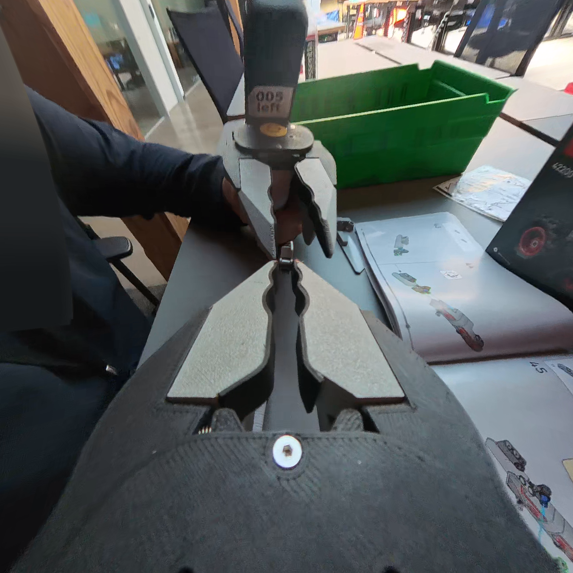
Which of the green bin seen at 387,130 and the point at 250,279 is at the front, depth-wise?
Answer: It's the point at 250,279.
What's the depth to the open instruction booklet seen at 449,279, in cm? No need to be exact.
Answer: Maybe 23 cm.
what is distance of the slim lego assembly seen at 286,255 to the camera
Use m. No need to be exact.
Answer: Its depth is about 0.15 m.
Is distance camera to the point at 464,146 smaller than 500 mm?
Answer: yep
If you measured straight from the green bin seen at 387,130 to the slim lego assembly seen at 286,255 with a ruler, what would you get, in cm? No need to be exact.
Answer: Approximately 27 cm.
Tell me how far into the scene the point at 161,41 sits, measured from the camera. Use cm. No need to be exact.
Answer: Maybe 380 cm.
